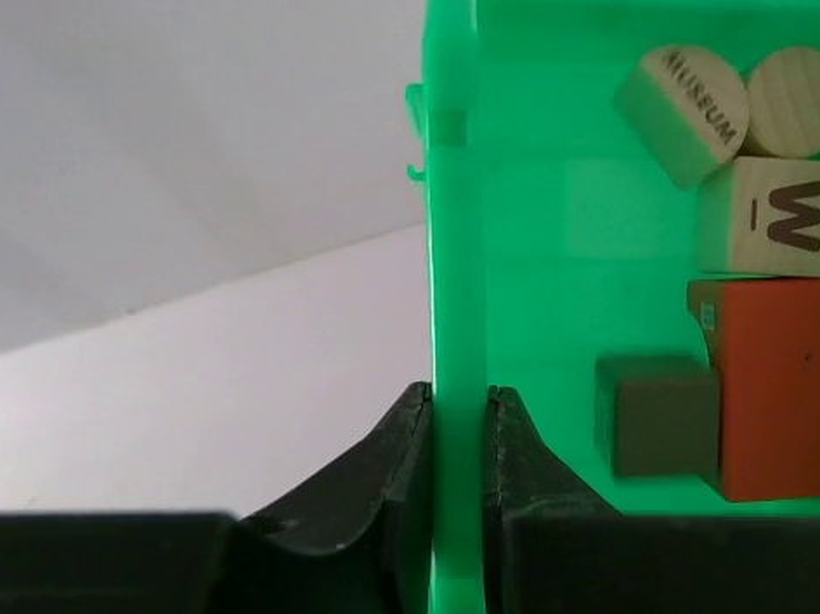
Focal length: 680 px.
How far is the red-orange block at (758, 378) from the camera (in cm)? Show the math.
Real span ~ 6.2 cm
Edges: (758, 280), (758, 500)
Span in the image = 500 - 280 = 220 px
Depth = focal length * real span / span in the image = 680 * 6.2 / 220 = 19.2 cm
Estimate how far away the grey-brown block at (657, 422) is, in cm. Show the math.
Real span ~ 3.4 cm
Edges: (657, 356), (657, 476)
Span in the image = 476 - 356 = 120 px
Depth = focal length * real span / span in the image = 680 * 3.4 / 120 = 19.3 cm
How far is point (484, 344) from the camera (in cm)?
12.9
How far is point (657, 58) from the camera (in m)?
0.18
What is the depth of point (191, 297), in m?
0.71
